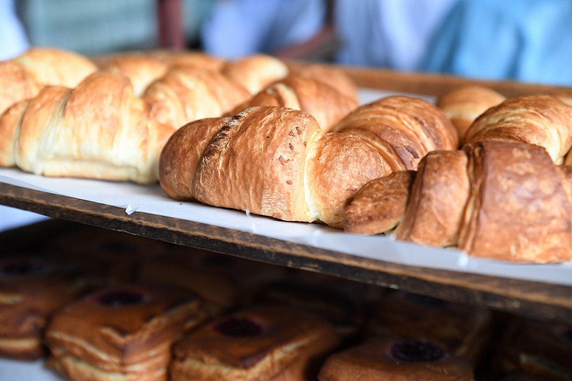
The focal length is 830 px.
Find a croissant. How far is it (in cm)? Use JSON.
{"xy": [268, 165], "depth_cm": 45.9}
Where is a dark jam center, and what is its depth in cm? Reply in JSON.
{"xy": [416, 351], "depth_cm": 54.1}
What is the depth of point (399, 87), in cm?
80.1
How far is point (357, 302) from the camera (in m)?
0.634
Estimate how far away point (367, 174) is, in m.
0.465
